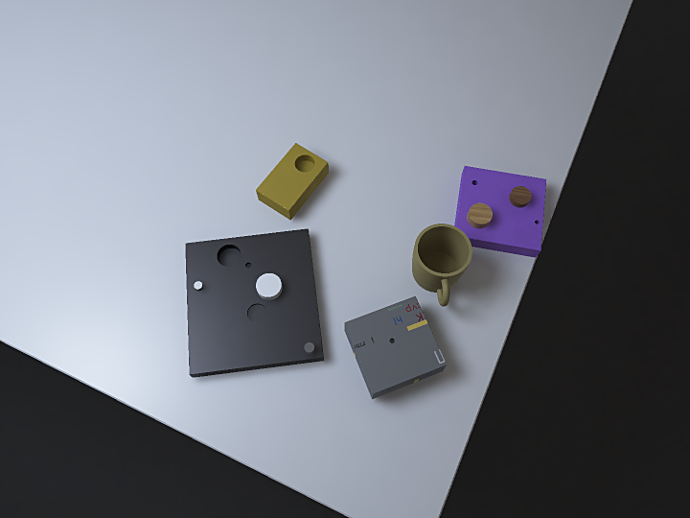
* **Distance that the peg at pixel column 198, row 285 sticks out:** 0.8 cm
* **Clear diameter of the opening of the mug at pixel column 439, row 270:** 7.0 cm
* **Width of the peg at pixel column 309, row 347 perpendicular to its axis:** 1.4 cm
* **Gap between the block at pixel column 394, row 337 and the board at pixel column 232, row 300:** 3.4 cm
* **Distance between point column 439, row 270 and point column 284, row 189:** 26.3 cm
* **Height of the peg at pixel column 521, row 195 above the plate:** 1.1 cm
